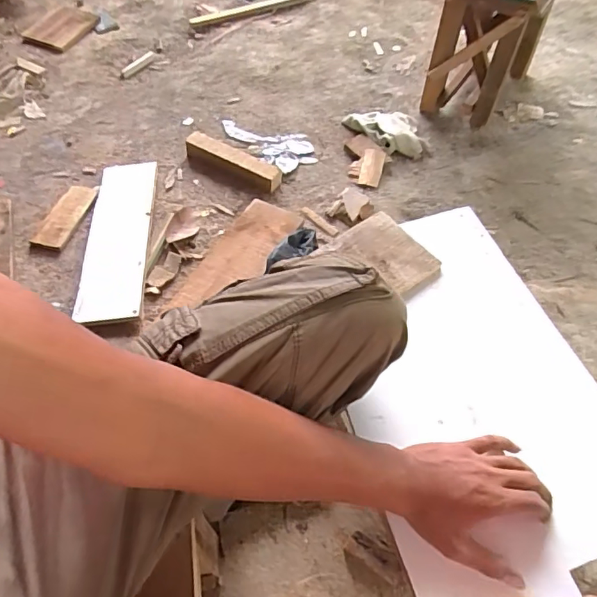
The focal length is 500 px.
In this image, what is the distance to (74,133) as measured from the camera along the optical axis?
118.7 cm

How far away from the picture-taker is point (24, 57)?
1338 millimetres

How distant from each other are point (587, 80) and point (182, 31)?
116.0 centimetres

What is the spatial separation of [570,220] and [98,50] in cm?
130.9

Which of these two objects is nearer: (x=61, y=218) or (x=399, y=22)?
(x=61, y=218)

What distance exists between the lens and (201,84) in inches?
52.58

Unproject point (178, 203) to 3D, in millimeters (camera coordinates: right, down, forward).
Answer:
(-262, -208, 1079)

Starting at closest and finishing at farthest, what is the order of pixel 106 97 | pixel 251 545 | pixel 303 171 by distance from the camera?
1. pixel 251 545
2. pixel 303 171
3. pixel 106 97

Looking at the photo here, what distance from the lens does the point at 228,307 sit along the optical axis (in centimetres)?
43.6

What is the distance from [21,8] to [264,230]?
3.907 feet

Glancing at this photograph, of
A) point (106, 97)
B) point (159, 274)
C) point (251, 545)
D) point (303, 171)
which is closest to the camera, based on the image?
point (251, 545)

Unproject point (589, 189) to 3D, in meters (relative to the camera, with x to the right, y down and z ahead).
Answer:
(0.651, -0.245, 1.120)

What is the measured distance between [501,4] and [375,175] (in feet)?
1.411

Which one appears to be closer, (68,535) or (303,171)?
(68,535)

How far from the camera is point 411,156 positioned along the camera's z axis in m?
1.187

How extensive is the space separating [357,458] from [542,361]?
28.6 centimetres

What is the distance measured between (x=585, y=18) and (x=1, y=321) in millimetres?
1902

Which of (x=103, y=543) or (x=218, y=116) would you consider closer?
(x=103, y=543)

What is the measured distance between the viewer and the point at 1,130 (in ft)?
3.878

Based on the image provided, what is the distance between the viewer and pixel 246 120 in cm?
125.3

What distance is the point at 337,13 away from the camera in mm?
1588

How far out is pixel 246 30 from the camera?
4.912 feet

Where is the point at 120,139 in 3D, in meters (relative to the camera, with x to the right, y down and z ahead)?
(-0.426, -0.380, 1.174)
